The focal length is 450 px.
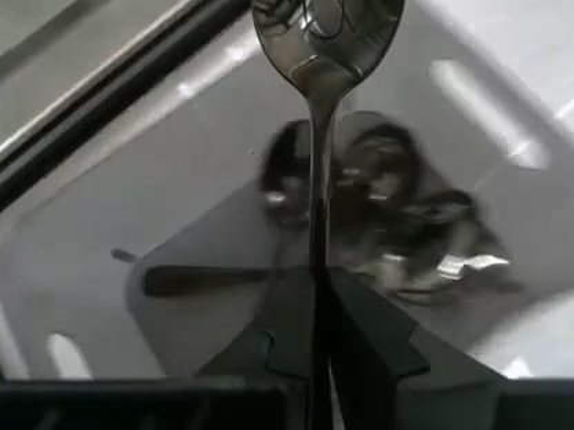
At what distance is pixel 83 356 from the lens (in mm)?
242

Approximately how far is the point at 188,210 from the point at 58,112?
10.6 centimetres

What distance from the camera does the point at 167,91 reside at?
0.920 feet

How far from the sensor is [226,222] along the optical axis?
24.5 cm

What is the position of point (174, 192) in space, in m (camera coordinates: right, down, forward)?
(-0.066, -0.013, 0.259)

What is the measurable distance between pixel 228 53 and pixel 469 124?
5.96 inches

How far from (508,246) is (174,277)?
0.174 metres

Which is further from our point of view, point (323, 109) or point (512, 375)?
point (512, 375)

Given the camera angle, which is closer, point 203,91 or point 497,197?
point 497,197

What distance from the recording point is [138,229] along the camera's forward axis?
0.835 ft

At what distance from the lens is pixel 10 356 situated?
24.9 cm

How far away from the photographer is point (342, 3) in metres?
0.090

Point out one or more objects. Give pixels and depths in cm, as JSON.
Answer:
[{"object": "all-black spoon", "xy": [327, 6], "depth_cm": 9.0}, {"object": "grey bin", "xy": [15, 316], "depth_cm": 25.5}]

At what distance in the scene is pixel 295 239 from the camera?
23.7 centimetres

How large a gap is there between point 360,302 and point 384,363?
2.1 centimetres

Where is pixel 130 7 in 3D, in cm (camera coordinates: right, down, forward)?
(-49.9, -66.2, 139.6)

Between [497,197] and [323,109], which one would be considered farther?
[497,197]

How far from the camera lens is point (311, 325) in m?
0.074
